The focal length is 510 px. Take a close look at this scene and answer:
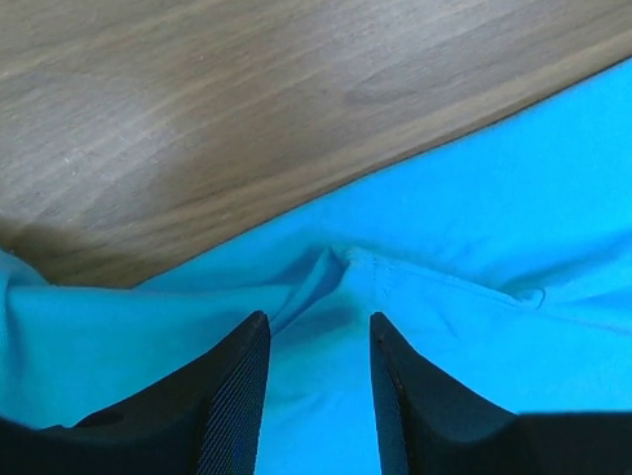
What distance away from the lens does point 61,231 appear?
165 millimetres

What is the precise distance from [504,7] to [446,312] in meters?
0.112

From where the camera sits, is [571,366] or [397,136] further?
[571,366]

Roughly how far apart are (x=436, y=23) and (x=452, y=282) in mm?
93

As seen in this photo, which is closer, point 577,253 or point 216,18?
point 216,18

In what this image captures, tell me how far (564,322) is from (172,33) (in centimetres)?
18.7

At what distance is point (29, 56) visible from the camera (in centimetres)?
15.3

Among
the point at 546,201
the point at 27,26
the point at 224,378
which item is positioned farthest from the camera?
the point at 546,201

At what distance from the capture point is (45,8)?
151 mm

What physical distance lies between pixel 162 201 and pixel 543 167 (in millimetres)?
139

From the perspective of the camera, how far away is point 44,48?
153 millimetres

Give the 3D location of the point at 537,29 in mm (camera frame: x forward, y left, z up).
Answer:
(180, -79, 75)

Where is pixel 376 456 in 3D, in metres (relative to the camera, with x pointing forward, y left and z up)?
(0.203, -0.025, -0.090)

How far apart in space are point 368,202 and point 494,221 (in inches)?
2.01

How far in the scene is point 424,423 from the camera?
0.224 feet

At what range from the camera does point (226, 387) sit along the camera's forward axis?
3.55 inches

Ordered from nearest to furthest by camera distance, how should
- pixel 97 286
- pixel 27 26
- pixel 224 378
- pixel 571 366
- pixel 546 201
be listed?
1. pixel 224 378
2. pixel 27 26
3. pixel 97 286
4. pixel 546 201
5. pixel 571 366

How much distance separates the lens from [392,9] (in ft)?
0.554

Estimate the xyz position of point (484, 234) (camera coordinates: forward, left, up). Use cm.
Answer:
(19.2, -6.5, 0.1)

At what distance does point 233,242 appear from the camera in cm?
17.6

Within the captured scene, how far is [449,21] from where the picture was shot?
0.569ft

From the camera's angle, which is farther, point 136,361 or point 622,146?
point 622,146

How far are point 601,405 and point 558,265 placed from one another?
0.264 feet
